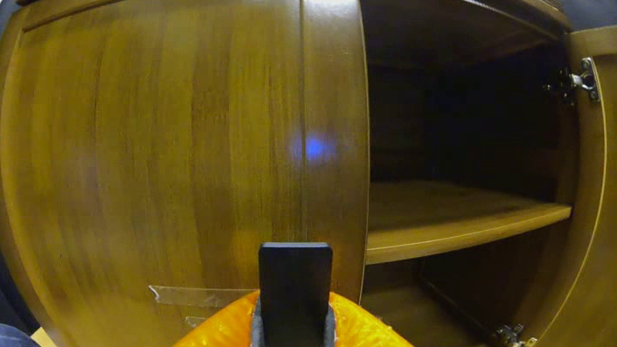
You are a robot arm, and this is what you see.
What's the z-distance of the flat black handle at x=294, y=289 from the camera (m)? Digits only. 0.111
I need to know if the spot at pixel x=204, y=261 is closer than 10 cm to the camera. no
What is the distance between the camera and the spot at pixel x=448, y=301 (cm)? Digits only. 41.2
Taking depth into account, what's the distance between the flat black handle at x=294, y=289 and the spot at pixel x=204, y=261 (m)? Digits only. 0.062
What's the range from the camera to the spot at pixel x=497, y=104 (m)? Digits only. 0.313
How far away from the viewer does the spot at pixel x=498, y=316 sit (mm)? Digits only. 279
